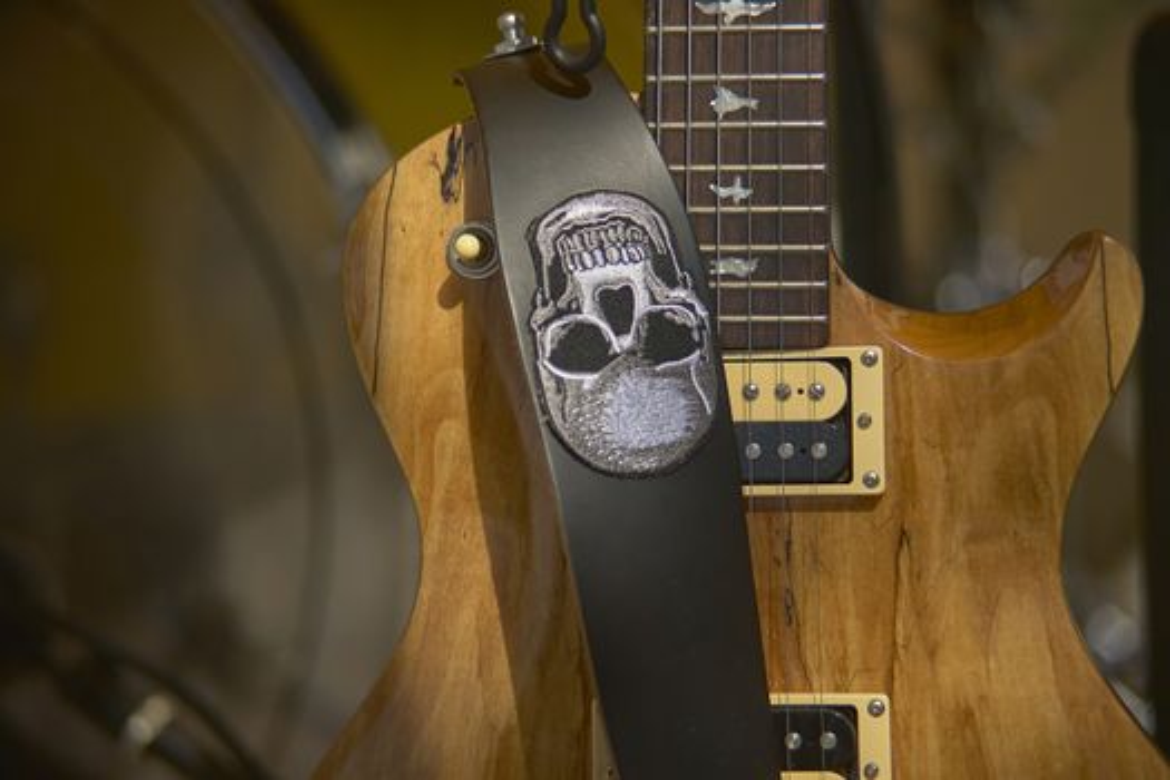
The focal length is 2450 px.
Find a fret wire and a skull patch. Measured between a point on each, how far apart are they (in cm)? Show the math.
Fret wire: pixel (734, 30), depth ≈ 77.8 cm
Skull patch: pixel (620, 335), depth ≈ 71.3 cm
Offset across the image ≈ 10.5 cm
Depth offset = 77.8 - 71.3 = 6.5 cm
Distance = sqrt(offset across the image^2 + depth offset^2) = sqrt(10.5^2 + 6.5^2) = 12.3 cm
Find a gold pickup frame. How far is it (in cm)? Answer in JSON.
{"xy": [812, 404], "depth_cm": 76.6}
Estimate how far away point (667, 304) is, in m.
0.715
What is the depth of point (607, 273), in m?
0.716
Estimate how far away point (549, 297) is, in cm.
71.3
